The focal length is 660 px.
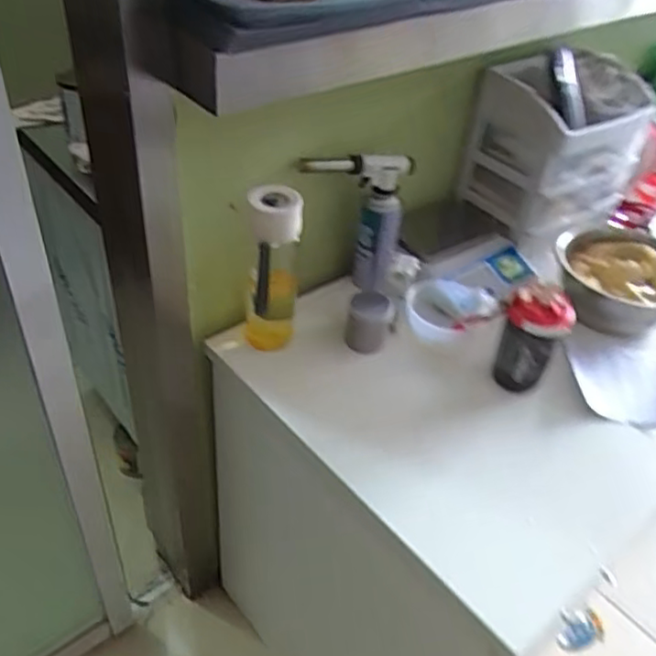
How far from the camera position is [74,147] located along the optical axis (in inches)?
44.59

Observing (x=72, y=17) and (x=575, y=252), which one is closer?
(x=72, y=17)

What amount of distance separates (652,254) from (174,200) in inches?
33.34

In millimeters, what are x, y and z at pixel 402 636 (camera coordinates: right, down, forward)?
(144, 596, 1269)

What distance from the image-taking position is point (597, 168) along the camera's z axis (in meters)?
1.241

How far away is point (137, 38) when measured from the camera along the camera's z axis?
0.710 metres

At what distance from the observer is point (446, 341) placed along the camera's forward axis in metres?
1.017

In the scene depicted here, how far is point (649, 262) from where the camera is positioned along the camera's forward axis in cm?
117.9

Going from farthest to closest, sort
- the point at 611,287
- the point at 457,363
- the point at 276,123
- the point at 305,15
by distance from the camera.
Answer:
the point at 611,287 → the point at 457,363 → the point at 276,123 → the point at 305,15

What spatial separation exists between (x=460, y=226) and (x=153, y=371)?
0.702 metres

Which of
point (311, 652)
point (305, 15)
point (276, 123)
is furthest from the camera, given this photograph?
point (311, 652)

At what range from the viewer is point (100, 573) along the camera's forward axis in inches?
52.43

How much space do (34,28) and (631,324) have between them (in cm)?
103.4

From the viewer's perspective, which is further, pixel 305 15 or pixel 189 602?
pixel 189 602

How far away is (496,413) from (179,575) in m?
0.921

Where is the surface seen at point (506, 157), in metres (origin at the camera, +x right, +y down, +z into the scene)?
(0.326, -0.312, 1.201)

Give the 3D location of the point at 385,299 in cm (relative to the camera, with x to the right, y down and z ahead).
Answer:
(8.8, -4.5, 101.5)

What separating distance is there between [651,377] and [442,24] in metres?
0.614

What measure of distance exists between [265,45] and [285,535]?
3.209 feet

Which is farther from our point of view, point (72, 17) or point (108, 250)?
point (108, 250)

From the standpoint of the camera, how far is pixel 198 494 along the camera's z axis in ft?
4.628

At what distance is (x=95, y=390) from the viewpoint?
166.3 centimetres

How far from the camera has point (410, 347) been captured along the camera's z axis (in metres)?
1.035
